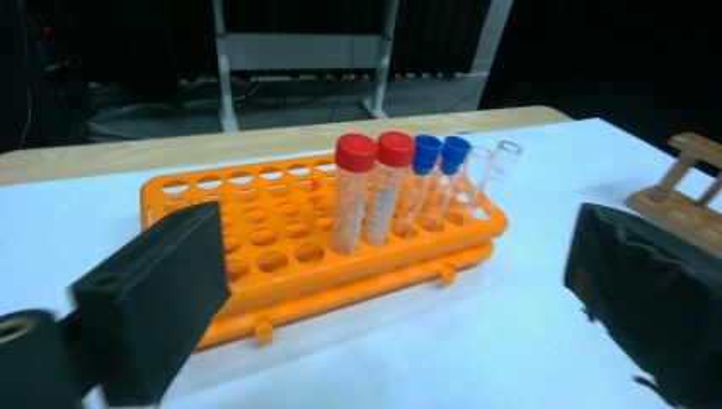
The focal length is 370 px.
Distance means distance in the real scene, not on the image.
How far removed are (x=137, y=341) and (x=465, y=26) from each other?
267.7 cm

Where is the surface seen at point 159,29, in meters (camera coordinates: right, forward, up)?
(-0.732, 1.331, 0.637)

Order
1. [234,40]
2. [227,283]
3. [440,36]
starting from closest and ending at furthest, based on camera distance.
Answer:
[227,283] → [234,40] → [440,36]

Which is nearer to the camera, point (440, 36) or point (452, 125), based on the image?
point (452, 125)

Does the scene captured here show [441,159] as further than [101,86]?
No

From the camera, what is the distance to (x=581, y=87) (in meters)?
1.210

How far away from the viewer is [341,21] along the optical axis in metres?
1.974

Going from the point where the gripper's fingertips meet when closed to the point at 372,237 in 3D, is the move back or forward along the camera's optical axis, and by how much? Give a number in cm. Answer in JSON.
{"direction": "forward", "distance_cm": 12.0}

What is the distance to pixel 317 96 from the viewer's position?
2.074 m

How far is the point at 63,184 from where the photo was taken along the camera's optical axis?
31.6 cm

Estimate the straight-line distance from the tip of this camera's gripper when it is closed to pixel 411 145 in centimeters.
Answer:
9.3

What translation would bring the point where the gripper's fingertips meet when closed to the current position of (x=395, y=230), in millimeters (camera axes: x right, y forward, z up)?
(14, 137, -10)

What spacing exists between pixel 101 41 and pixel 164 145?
1504mm

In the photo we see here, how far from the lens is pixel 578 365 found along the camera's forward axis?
9.53 inches

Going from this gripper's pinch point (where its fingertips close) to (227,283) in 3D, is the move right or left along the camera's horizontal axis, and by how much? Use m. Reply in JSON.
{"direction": "left", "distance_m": 0.041}

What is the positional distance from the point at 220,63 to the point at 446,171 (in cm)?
153.6

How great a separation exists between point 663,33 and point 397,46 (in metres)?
1.517

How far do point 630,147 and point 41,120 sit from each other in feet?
5.003

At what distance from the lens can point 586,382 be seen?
0.233 meters

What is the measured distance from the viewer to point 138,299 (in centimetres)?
6.0

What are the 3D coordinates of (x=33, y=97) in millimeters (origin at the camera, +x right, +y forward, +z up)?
(-994, 1113, 326)

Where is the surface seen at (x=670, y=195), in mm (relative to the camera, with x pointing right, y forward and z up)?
(341, 405, 11)

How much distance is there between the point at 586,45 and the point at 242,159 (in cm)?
122.4

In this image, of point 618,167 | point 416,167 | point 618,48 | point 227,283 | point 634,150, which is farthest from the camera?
point 618,48

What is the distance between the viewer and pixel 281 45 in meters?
1.631

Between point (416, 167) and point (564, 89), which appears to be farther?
point (564, 89)

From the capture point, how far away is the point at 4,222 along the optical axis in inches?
10.84
